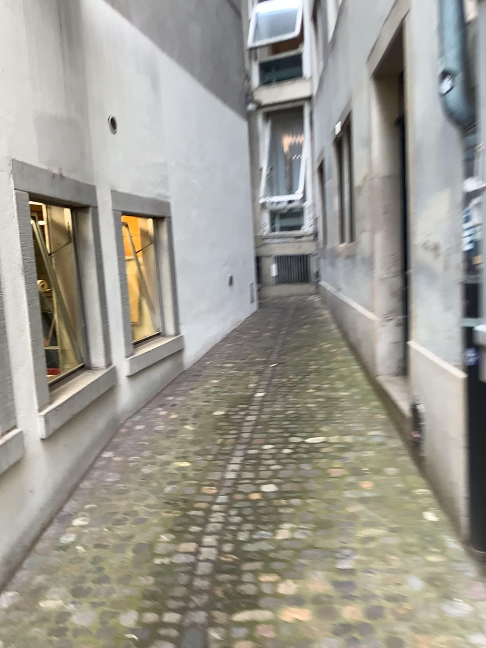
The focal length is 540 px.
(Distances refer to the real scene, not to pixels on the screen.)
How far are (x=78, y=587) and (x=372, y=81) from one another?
12.6 feet

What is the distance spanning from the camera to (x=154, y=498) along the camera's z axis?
3.06m

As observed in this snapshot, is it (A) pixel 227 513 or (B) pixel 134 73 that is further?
(B) pixel 134 73

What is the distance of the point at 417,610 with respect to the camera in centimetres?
212

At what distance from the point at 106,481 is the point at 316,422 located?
5.08 feet

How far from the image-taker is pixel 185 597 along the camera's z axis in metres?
2.29

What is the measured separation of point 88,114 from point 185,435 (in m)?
2.38

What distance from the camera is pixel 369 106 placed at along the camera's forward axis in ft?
13.8

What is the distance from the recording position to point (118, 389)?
4102 millimetres

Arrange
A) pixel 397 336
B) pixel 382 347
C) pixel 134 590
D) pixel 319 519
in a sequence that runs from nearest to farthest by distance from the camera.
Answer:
pixel 134 590 < pixel 319 519 < pixel 397 336 < pixel 382 347

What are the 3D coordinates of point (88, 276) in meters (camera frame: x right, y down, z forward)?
(-1.12, -0.30, 3.93)

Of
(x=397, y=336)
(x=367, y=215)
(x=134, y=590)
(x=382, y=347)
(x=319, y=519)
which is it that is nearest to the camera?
(x=134, y=590)

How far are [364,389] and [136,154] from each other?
2798 millimetres

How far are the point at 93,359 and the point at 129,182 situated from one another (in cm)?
151

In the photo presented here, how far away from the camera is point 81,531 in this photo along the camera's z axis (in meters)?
2.78

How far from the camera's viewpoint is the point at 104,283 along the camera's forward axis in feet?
13.1

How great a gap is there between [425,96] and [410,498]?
2.08 metres

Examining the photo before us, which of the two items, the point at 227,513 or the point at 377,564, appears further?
the point at 227,513

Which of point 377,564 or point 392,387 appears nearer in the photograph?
point 377,564

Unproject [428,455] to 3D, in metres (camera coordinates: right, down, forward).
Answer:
(1.01, 0.75, 2.92)

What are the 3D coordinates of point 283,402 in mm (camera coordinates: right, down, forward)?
(341, 703, 4430)

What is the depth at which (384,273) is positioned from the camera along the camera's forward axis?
406 centimetres

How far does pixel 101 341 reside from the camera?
4.01 meters
